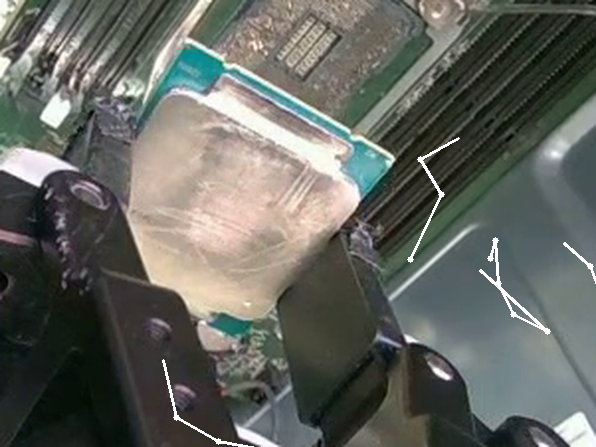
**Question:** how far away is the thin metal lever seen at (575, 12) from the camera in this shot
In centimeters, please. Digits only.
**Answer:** 26.9

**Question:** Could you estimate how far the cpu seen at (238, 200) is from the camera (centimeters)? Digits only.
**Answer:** 14.4

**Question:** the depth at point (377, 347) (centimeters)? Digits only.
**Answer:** 12.9

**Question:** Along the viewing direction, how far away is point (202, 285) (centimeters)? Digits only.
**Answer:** 15.4

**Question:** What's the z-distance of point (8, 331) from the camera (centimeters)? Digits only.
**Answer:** 10.2

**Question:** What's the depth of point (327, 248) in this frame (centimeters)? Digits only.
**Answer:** 15.3

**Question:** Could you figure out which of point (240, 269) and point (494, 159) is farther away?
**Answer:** point (494, 159)

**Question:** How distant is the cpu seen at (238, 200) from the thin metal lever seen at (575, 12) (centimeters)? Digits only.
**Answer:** 17.1

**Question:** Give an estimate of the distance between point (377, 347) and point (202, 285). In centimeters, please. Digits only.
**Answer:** 4.1

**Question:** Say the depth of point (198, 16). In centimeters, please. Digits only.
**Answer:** 25.2

